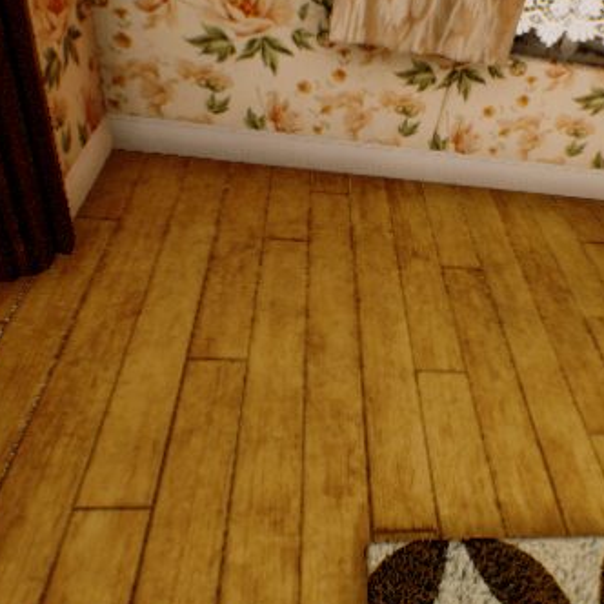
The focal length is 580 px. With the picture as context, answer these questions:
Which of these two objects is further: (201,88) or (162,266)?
(201,88)

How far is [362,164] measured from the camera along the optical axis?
8.59 feet

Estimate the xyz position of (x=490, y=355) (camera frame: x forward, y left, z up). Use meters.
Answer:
(1.90, -0.64, -0.18)

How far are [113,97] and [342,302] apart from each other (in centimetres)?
130

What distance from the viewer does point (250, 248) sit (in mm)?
2215

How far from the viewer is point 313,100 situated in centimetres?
243

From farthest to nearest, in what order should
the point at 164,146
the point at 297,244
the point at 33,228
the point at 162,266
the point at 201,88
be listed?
the point at 164,146 > the point at 201,88 > the point at 297,244 > the point at 162,266 > the point at 33,228

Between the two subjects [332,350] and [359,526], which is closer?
[359,526]

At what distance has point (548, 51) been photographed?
226 centimetres

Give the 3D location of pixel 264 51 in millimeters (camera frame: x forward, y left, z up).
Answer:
(2297, 137, 997)

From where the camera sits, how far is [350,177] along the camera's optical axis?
8.63 ft

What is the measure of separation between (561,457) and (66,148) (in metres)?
1.90

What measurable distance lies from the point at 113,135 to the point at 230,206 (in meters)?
0.62

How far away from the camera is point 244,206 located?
240 centimetres

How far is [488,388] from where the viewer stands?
180 cm

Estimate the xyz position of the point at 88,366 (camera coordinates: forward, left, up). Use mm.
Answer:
(1793, 574, -169)

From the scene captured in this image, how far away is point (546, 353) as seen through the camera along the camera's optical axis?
191 centimetres

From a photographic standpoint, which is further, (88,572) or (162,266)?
(162,266)

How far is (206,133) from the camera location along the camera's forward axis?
8.38ft

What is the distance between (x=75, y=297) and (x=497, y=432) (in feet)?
4.47

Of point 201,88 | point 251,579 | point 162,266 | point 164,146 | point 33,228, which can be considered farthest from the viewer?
point 164,146

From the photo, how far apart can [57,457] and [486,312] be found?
53.9 inches

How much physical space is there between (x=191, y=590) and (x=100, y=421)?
51cm
